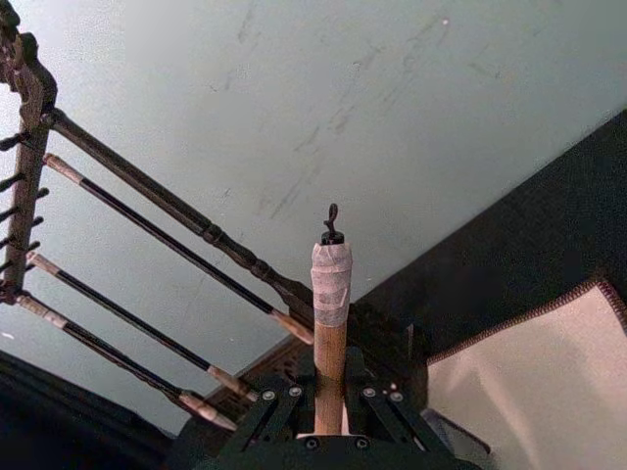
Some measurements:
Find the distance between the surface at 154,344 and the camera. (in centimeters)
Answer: 74.7
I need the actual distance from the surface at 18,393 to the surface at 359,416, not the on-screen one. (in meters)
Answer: 1.100
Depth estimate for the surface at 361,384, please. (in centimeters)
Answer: 14.1
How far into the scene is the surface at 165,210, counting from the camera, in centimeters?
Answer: 25.3
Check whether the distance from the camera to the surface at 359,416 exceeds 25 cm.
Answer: nope
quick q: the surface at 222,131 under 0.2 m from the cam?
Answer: nope
